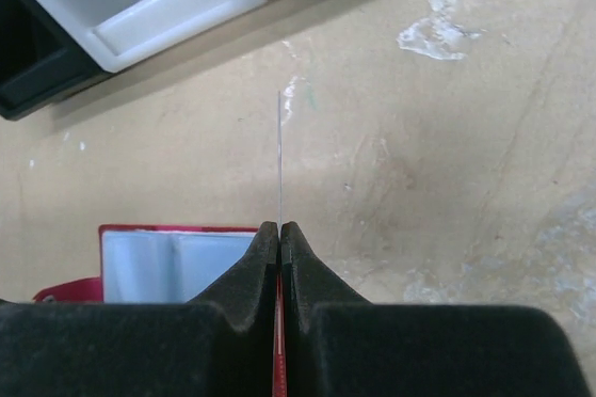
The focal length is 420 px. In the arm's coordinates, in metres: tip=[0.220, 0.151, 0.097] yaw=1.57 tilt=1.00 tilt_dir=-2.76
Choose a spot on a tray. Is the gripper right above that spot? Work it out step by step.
Tray: pixel (180, 5)
Going straight down, the gripper lands at: (362, 217)
Offset right in the picture: about -0.086 m
Offset up in the picture: about 0.115 m
Picture right, in the arm's axes = (cos(yaw), sin(yaw)) = (cos(1.57), sin(1.57)) = (0.001, 1.000)
Picture up, in the arm's axes = (-sin(yaw), cos(yaw)) = (-1.000, 0.001)
Move = offset right * picture right + offset up * picture up = -0.086 * (0.001, 1.000) + 0.115 * (-1.000, 0.001) = (-0.115, -0.086) m
Target = tip + move = (0.220, 0.151) + (-0.115, -0.086) = (0.105, 0.065) m
Length of the move = sqrt((-0.115)^2 + (-0.086)^2) = 0.144 m
Lined up (within 0.02 m)? 0.144 >= 0.02, so no
